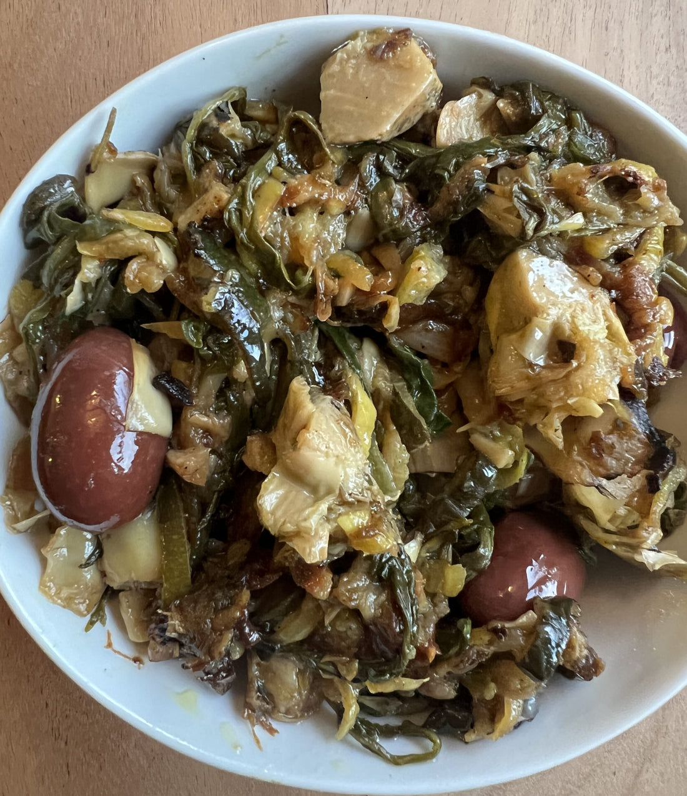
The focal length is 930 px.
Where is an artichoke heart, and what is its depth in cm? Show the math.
Pixel: (553, 342)
Endpoints: (521, 248), (577, 416)
Apparent span = sqrt((577 - 521)**2 + (416 - 248)**2) = 177 px
Real span ~ 2.3 cm
Distance from the camera = focal length * real span / apparent span = 930 * 2.3 / 177 = 12.1 cm
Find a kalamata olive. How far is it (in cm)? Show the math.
Pixel: (99, 431)
Endpoints: (92, 532), (109, 329)
Apparent span = sqrt((109 - 92)**2 + (532 - 329)**2) = 204 px
Real span ~ 2.6 cm
Distance from the camera = focal length * real span / apparent span = 930 * 2.6 / 204 = 11.9 cm
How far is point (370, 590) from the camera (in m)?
0.13
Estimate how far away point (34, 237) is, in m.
0.13
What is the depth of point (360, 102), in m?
0.13
